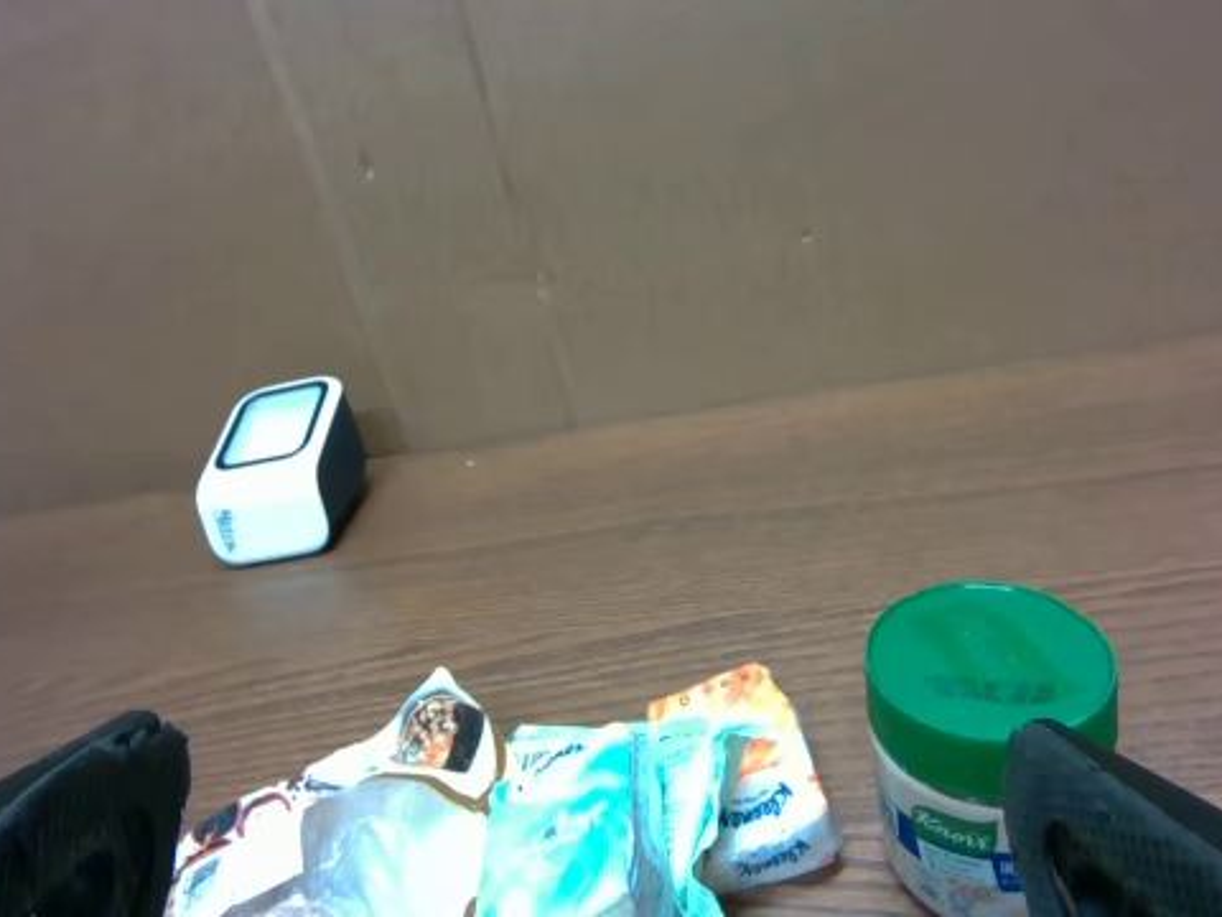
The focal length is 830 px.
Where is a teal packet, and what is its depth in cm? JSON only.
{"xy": [619, 816], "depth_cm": 22.4}
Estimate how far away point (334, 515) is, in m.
0.572
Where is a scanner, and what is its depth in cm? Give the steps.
Pixel: (281, 467)
Opposite edges: (198, 492), (367, 453)
Span in the image = sqrt((367 - 198)**2 + (492 - 453)**2) = 173 px
Physical span ~ 11.9 cm
Distance from the camera = focal length * physical span / span in the image = 830 * 11.9 / 173 = 57.1 cm
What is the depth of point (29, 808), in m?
0.071
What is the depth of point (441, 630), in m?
0.451
